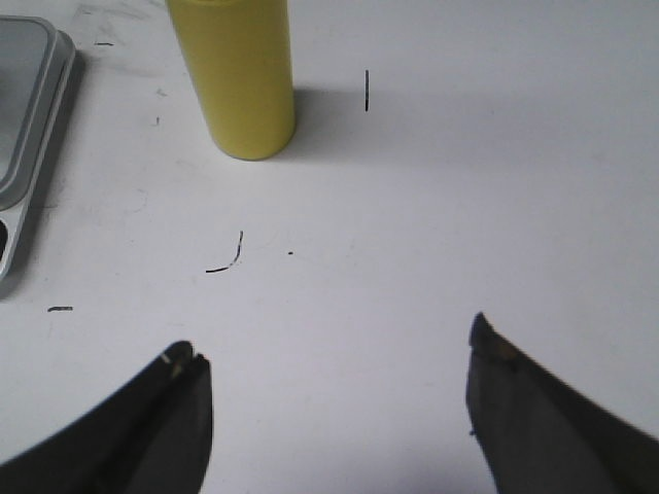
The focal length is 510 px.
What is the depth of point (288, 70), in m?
0.308
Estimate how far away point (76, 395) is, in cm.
30.2
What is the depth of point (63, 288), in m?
0.327
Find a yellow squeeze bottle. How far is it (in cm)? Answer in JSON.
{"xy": [234, 43], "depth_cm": 26.4}
